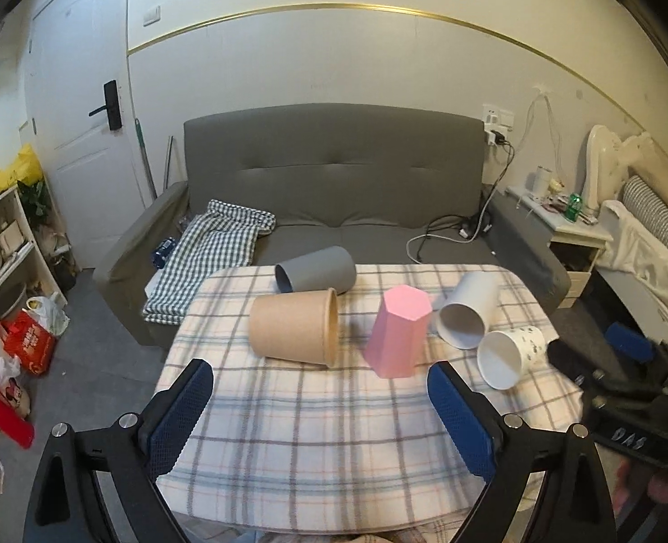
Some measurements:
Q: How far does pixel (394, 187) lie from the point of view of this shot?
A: 37.5 inches.
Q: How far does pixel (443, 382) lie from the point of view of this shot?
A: 3.7 inches.
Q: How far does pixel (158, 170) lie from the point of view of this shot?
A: 39.3 inches.
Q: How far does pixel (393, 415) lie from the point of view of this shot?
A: 10.2 inches.
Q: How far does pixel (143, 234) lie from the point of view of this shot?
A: 28.7 inches.
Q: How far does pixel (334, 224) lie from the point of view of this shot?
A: 40.0 inches.
